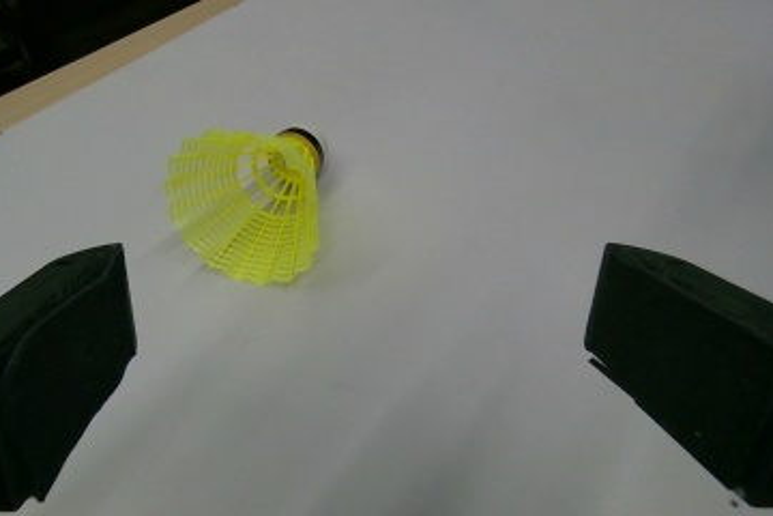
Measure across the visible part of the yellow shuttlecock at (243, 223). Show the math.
Real size ≈ 6.0 cm
Edge pixels: (243, 132), (243, 280)
Size in pixels = 280 - 132 = 148 px
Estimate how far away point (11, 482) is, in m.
0.062
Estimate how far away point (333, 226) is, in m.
0.208
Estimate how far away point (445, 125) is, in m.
0.250
